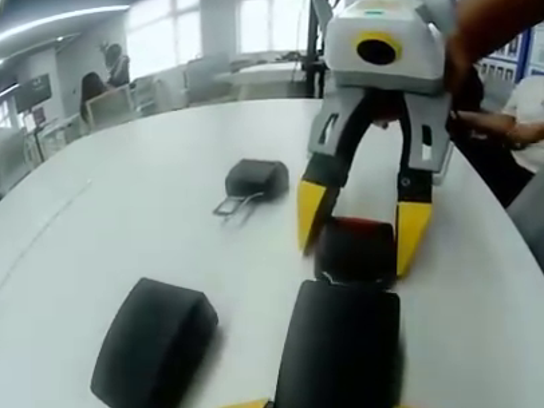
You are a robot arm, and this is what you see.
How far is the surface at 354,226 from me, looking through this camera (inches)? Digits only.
6.8
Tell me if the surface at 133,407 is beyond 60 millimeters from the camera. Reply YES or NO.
YES
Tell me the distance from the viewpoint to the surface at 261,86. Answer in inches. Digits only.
96.5
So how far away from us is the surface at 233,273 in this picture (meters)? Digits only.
0.190
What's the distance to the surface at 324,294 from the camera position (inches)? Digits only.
5.0
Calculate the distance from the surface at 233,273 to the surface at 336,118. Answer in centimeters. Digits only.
13.2
